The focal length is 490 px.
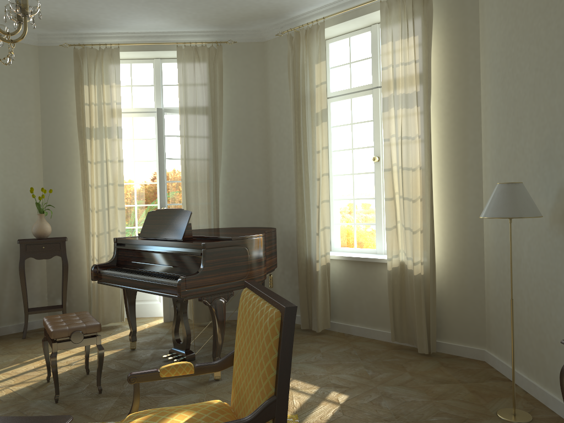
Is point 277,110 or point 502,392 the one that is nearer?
point 502,392

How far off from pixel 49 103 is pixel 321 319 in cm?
424

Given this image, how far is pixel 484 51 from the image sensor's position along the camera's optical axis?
4.22 m

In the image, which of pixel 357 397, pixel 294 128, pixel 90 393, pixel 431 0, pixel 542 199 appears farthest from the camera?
pixel 294 128

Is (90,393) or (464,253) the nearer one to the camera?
(90,393)

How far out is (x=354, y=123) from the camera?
5.62 m

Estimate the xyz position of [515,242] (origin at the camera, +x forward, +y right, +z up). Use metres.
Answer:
(3.79, 1.81, -0.24)

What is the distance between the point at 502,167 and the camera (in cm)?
396

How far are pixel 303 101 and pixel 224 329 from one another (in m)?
2.76

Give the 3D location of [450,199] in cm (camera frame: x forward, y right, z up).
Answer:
(454, 156, 12)

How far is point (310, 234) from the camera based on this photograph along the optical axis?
555cm

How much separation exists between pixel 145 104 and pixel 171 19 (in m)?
1.26

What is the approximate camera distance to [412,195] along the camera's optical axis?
4.57 m

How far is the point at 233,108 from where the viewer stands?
6145mm

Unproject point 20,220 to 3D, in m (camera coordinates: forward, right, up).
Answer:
(5.89, -3.16, -0.10)

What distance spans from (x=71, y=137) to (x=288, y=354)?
5.27 m

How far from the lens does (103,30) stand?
5.89 meters

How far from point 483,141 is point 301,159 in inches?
79.0

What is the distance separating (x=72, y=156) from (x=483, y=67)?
15.7 ft

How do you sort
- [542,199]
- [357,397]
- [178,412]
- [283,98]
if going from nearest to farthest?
[178,412] → [542,199] → [357,397] → [283,98]

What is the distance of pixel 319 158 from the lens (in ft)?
17.3

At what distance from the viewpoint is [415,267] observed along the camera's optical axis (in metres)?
4.56
